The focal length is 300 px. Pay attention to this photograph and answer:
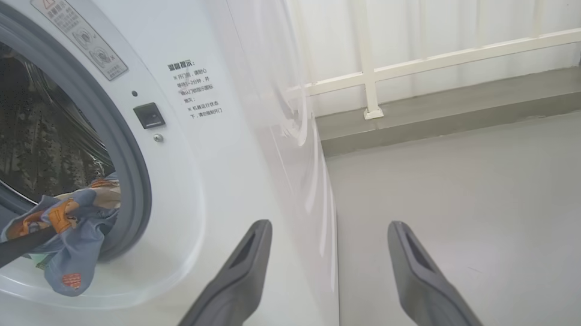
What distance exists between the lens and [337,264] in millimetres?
576

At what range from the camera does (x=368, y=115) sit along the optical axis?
0.942 metres

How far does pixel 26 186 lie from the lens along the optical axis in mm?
470

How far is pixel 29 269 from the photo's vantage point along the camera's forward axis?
41.0 cm

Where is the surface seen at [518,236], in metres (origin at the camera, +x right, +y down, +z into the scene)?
(0.445, 0.142, 0.514)

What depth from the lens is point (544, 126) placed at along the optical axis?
29.40 inches

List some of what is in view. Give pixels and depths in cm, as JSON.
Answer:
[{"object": "white railing", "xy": [477, 50], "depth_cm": 79.0}, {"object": "raised ledge", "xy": [506, 98], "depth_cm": 80.9}]

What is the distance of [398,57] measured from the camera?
85.6 centimetres

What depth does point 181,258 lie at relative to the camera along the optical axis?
0.356 meters

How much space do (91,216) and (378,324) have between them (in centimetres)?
45.5

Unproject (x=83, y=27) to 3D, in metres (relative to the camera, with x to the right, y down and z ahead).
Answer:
(-0.157, -0.104, 0.240)

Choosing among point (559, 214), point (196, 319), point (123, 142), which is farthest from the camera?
point (559, 214)

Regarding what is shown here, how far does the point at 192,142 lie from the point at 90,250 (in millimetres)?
209

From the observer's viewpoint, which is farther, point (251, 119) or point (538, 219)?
point (538, 219)

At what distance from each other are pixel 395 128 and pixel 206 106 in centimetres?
75.1

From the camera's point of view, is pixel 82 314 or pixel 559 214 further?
pixel 559 214

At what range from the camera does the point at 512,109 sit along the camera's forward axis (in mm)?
791

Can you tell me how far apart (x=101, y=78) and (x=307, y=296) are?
0.311 meters
